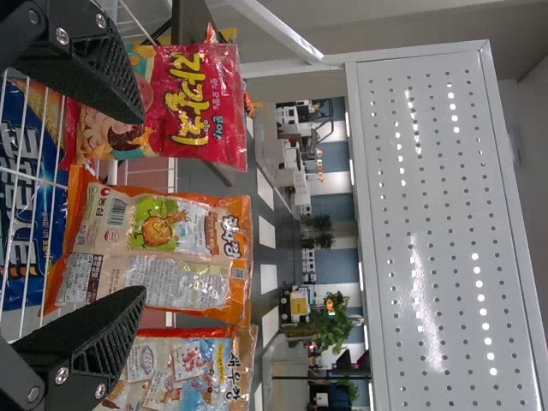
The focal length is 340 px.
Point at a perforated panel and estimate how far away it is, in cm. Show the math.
Location: (445, 231)
Edges: (362, 239), (523, 224)
Apparent span = sqrt((523 - 362)**2 + (239 - 224)**2) = 162 px
True span ~ 18.8 cm
Depth = focal length * true span / apparent span = 340 * 18.8 / 162 = 39.5 cm
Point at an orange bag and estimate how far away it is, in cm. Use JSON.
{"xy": [154, 244], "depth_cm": 38.1}
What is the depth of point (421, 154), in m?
0.424
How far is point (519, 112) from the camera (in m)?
2.207
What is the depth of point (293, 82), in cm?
234.6
